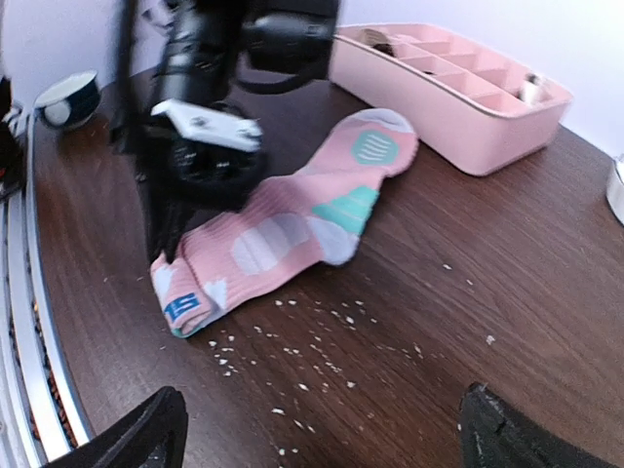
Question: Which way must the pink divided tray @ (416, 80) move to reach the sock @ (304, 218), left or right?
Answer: left

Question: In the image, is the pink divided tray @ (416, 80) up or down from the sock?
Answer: up

